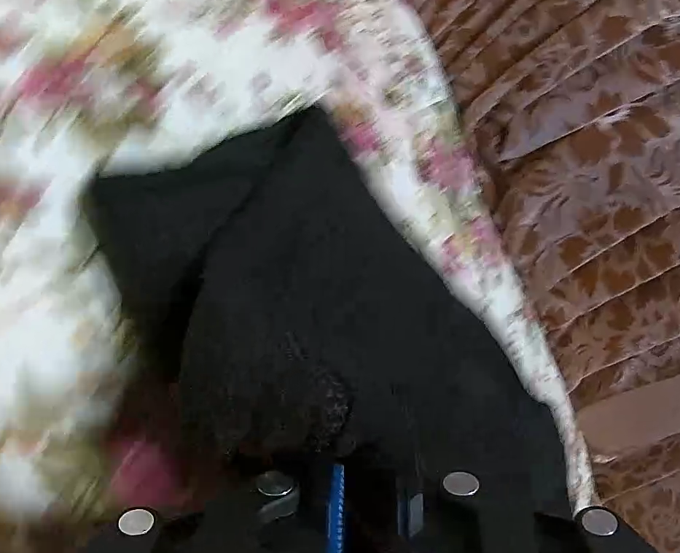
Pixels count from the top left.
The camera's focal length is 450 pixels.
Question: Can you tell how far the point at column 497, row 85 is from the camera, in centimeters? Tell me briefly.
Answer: The camera is separated from the point at column 497, row 85 by 51.9 cm.

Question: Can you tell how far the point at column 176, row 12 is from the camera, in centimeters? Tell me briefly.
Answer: The camera is separated from the point at column 176, row 12 by 17.7 cm.

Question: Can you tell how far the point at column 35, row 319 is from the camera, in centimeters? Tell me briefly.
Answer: The camera is separated from the point at column 35, row 319 by 9.4 cm.

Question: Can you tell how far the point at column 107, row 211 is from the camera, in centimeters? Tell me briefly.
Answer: The camera is separated from the point at column 107, row 211 by 11.7 cm.

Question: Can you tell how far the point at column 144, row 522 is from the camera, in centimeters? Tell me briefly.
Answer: The camera is separated from the point at column 144, row 522 by 6.6 cm.

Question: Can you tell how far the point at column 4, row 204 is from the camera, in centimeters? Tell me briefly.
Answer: The camera is separated from the point at column 4, row 204 by 9.4 cm.

